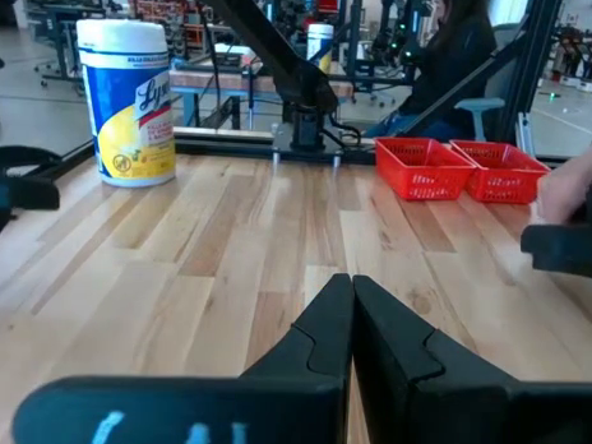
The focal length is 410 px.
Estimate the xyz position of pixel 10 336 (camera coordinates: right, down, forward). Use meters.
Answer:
(-0.221, 0.089, 0.331)

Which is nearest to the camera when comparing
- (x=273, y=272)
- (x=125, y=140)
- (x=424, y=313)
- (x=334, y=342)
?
(x=334, y=342)

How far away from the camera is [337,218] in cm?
54.2

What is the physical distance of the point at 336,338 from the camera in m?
0.07

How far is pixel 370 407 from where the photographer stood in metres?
0.08

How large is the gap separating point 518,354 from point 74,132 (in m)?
3.75

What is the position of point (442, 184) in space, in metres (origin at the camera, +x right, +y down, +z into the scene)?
(0.214, -0.055, 0.592)

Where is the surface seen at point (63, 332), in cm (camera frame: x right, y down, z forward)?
(-18.4, 8.8, 33.5)

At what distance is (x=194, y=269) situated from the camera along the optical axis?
42.2cm

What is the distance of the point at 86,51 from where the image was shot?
52.8cm

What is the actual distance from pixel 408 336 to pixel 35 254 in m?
0.46

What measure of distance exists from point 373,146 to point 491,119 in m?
0.22

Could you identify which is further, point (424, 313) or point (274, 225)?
point (274, 225)

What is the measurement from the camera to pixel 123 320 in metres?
0.35

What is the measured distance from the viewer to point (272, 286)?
0.40 m

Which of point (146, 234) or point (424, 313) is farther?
point (146, 234)

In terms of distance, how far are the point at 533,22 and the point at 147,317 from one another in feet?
2.36

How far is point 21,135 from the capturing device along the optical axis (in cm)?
328.5

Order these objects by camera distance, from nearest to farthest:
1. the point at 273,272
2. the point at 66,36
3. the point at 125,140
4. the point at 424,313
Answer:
the point at 424,313 → the point at 273,272 → the point at 125,140 → the point at 66,36

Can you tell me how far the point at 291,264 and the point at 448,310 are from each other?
0.16 metres

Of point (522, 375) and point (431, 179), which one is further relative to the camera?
point (431, 179)

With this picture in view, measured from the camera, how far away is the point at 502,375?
2.29 inches

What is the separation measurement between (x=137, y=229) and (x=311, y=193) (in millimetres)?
248
